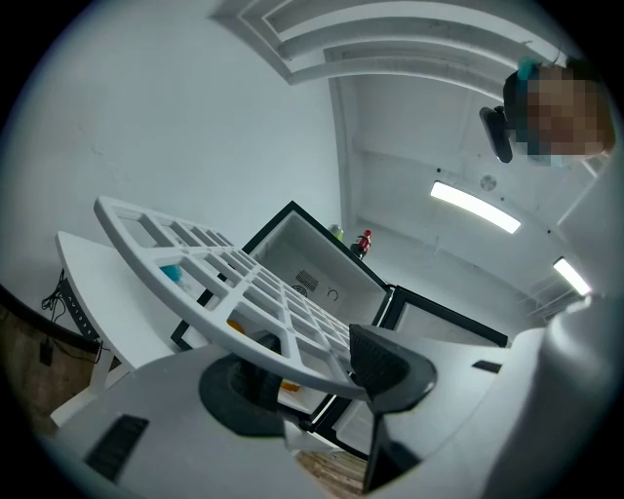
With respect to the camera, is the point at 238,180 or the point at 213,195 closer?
the point at 213,195

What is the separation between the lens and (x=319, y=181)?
137.6 cm

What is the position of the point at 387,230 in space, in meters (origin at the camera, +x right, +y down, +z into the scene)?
(1.492, -0.418, 2.803)

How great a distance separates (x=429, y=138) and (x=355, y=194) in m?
1.43

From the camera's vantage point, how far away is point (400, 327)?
318 millimetres

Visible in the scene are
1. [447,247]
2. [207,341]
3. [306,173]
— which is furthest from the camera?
[447,247]

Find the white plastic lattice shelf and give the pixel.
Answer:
(202, 294)

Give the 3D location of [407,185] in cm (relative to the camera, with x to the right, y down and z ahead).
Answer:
(141.1, -99.8, 191.7)

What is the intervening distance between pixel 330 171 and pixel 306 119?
614 millimetres

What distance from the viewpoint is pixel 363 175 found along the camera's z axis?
2.25 metres

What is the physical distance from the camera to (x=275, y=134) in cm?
76.5

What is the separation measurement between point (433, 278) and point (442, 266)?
315 mm

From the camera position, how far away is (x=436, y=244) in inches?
87.76

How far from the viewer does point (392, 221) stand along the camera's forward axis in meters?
2.58

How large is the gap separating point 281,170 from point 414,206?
218.8 cm

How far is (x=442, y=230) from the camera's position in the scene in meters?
2.02

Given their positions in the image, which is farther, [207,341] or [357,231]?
[357,231]

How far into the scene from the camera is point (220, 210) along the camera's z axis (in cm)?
69.2
